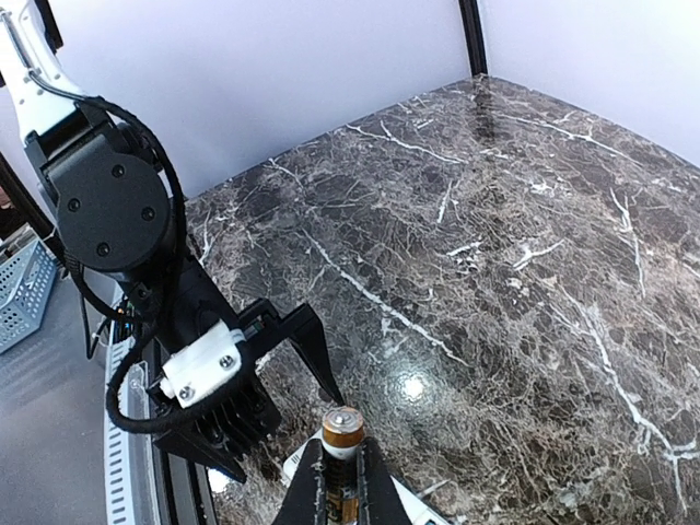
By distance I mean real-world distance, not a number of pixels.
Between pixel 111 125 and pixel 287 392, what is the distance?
260 millimetres

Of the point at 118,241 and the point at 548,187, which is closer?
the point at 118,241

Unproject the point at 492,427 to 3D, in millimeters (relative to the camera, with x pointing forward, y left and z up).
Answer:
(246, -114, -122)

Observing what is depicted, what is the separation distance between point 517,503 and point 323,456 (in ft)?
0.679

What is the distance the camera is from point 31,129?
190 millimetres

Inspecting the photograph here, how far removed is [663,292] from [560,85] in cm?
49.4

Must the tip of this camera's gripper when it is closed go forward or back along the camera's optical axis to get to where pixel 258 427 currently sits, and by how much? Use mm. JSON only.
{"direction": "forward", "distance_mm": 59}

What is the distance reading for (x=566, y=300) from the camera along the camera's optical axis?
0.980 feet

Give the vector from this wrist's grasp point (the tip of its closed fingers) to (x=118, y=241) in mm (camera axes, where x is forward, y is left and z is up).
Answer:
(54, 99, 62)

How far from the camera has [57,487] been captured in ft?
0.938

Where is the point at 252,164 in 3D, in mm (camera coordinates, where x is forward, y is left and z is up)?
(710, 173, 195)

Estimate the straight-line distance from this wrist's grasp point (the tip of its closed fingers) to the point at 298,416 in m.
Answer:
0.224

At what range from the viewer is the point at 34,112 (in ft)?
0.629

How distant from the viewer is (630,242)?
31.4 cm

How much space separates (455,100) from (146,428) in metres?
0.716

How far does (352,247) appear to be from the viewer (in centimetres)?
43.2

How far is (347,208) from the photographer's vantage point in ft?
1.613

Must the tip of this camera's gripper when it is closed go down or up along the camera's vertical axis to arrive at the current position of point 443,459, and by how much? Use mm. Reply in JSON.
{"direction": "down", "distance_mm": 91}

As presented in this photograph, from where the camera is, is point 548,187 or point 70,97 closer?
point 70,97

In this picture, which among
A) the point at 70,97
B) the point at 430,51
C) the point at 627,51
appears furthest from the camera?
the point at 430,51

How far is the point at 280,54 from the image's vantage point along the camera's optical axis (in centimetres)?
61.7

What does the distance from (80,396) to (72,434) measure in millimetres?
55

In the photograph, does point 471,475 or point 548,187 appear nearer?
point 471,475

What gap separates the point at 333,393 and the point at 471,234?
23.6 centimetres

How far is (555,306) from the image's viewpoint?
0.299m

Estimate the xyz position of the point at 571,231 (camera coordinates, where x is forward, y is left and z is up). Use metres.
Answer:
(0.351, -0.250, 0.034)

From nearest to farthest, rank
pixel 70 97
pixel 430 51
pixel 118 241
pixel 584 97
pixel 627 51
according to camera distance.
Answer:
pixel 118 241 < pixel 70 97 < pixel 627 51 < pixel 584 97 < pixel 430 51
